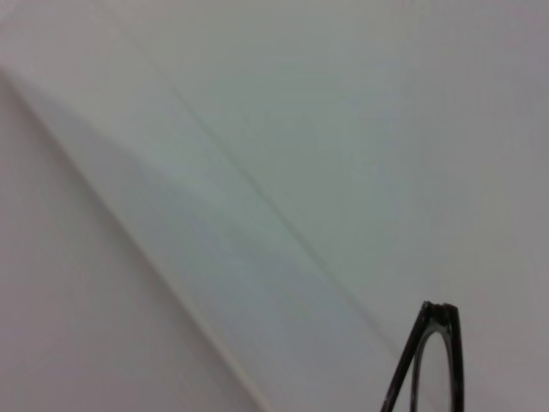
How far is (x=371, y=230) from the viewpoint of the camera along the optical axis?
0.496 metres

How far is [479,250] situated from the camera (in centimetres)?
44.1

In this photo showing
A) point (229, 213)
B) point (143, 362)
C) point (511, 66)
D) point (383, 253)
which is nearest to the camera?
point (511, 66)

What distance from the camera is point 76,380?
745 millimetres

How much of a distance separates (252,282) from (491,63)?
39.6 centimetres

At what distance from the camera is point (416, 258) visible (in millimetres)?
474

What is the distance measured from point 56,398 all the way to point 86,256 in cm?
21.0

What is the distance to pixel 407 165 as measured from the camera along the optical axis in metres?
0.462

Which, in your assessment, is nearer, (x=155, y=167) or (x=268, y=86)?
(x=268, y=86)

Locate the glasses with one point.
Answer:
(433, 361)

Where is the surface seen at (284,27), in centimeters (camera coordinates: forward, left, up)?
(49.8, -0.4, 17.1)

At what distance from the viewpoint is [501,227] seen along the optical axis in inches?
16.77

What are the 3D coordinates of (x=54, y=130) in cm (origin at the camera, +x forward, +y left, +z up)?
(78.5, 33.8, 11.5)

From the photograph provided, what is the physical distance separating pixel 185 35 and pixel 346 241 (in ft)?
0.946

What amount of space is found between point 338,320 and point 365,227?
0.146 meters

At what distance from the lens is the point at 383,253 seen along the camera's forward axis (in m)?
0.497

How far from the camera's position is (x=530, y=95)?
39.1cm

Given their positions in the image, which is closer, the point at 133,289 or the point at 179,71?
the point at 179,71
